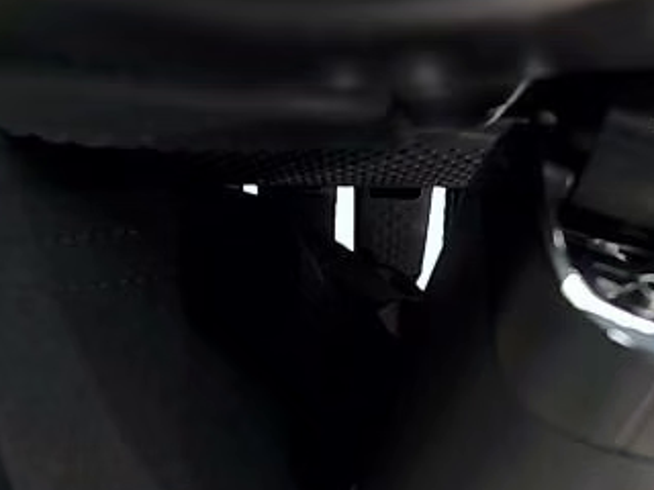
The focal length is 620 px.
Looking at this photo, what's the depth of pixel 424,129 (millimetres)? No need to be exact. Use a full sentence.
As far as I can tell, pixel 424,129 is 72mm from the camera.
what is distance of pixel 426,488 to the camera
Give it in millimetres. No need to be exact. Use a full sentence.
Pixel 426,488 lies at roughly 77mm from the camera.
For this image, determine the depth of pixel 129,425. Give it in millimetres. No need to be exact. Use a full sentence.
Along the camera's viewing axis, pixel 129,425 is 80mm out.
How far away from the viewer does pixel 632,484 sit (millimetres)? No need to be exact. Use a full sentence.
Along the camera's viewing axis, pixel 632,484 is 62mm out.
For the log: distance between pixel 505,462 and pixel 424,129 (millimetres)? No need to be exact. Use a full sentence.
The 3D distance between pixel 505,462 and pixel 424,129 comes to 39mm.
Let me know the depth of pixel 650,225. Give it in millimetres. No need to be exact. Use a full sentence.
The estimated depth of pixel 650,225 from the camera is 67mm.
